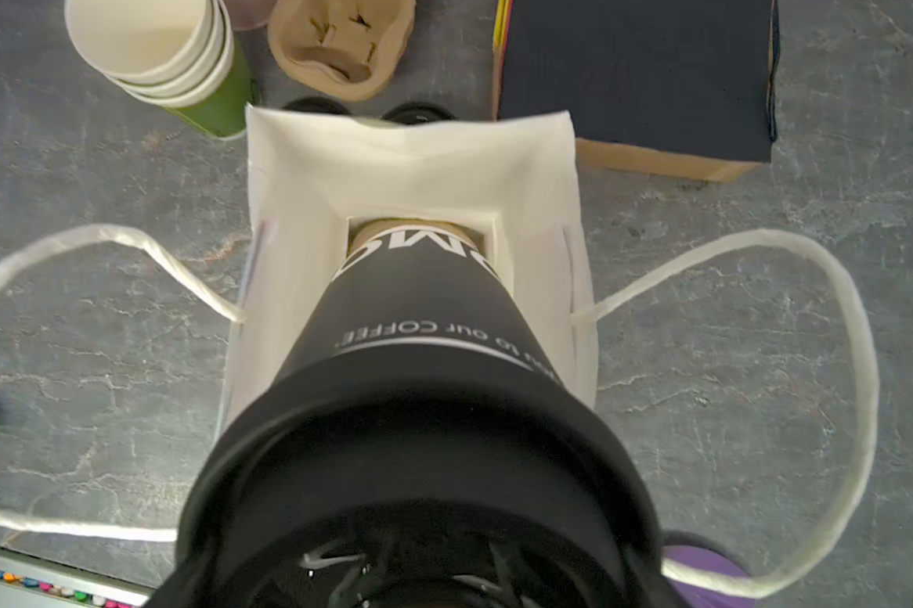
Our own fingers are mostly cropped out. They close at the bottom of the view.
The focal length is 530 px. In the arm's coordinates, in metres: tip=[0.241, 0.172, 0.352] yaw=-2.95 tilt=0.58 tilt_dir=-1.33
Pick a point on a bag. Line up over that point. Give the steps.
Bag: pixel (409, 169)
Going straight down, the gripper lands at: (422, 393)
Gap right in the image ~ -0.003 m
Gap up in the image ~ 0.099 m
Image right, in the arm's axes = (cos(yaw), sin(yaw)) = (cos(-2.95), sin(-2.95)) = (-0.982, -0.190)
Image up, in the arm's axes = (-sin(yaw), cos(yaw)) = (0.190, -0.982)
Move = gap right * image right + gap up * image up = -0.003 * (-0.982, -0.190) + 0.099 * (0.190, -0.982) = (0.022, -0.097) m
Target = tip + move = (0.241, 0.172) + (0.022, -0.097) = (0.263, 0.075) m
Distance to move = sqrt(0.022**2 + (-0.097)**2) = 0.099 m
Lined up before the move (within 0.02 m)? 0.099 >= 0.02, so no
